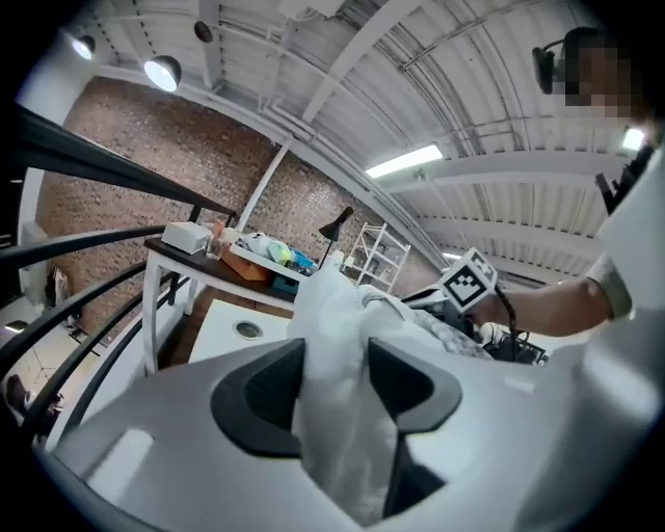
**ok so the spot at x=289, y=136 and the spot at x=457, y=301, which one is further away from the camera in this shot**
the spot at x=289, y=136

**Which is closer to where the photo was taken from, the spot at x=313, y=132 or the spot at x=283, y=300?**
the spot at x=283, y=300

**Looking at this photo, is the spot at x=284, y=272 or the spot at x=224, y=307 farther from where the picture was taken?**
the spot at x=284, y=272

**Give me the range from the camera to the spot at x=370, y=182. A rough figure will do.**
280 centimeters

